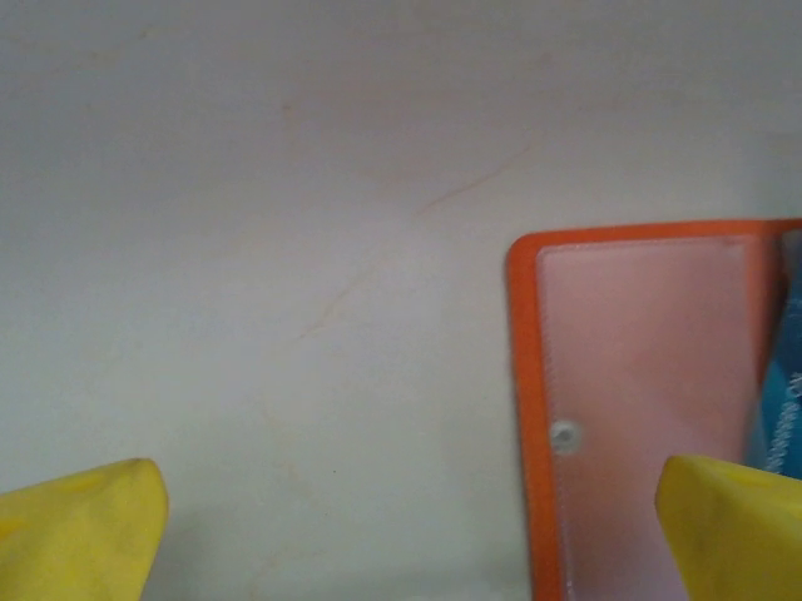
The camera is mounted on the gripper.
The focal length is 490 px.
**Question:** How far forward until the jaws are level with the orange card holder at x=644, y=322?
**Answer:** 4.6 centimetres

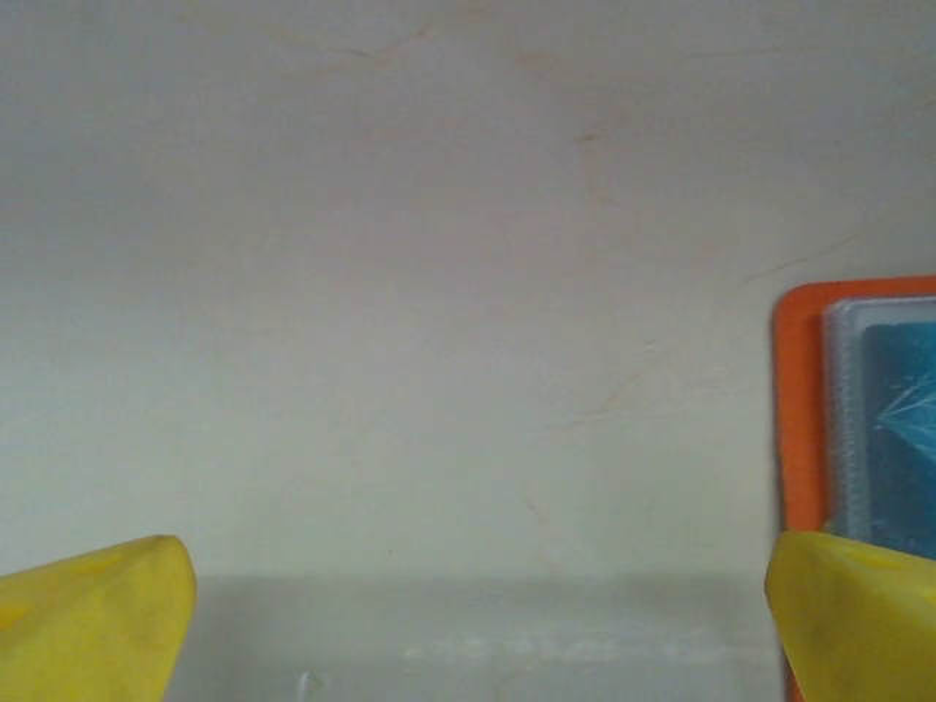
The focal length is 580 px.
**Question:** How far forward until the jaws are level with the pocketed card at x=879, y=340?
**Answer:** 3.8 centimetres

